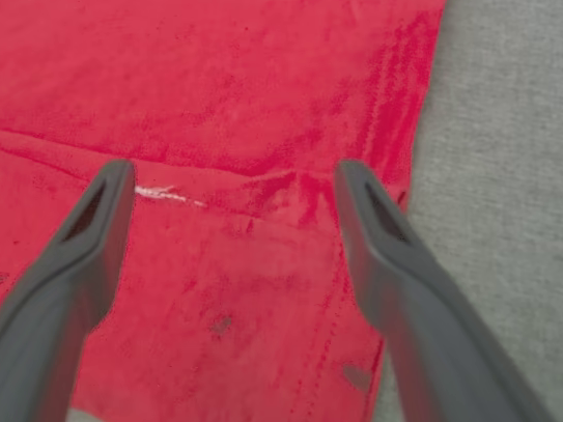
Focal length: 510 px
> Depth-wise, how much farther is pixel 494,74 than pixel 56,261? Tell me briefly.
Relative to pixel 56,261, pixel 494,74 is further back by 0.11 m.
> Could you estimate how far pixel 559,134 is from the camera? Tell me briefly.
From where the picture was taken, pixel 559,134 is about 0.18 m away.
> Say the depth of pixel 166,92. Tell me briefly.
The range from the camera to pixel 166,92 is 0.19 m.
